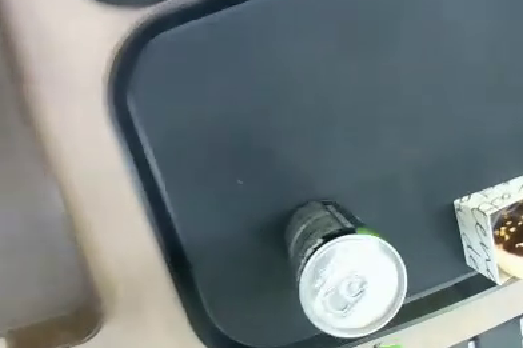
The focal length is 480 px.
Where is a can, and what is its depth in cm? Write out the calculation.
Pixel: (350, 272)
Edges: (295, 279), (398, 253)
Size in the image = √((398 - 295)² + (279 - 253)²) = 106 px
Real size ≈ 5.0 cm
Distance = focal length · real size / size in the image = 480 · 5.0 / 106 = 22.6 cm
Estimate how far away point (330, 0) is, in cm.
30.2
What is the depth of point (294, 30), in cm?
30.7
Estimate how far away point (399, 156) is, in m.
0.322
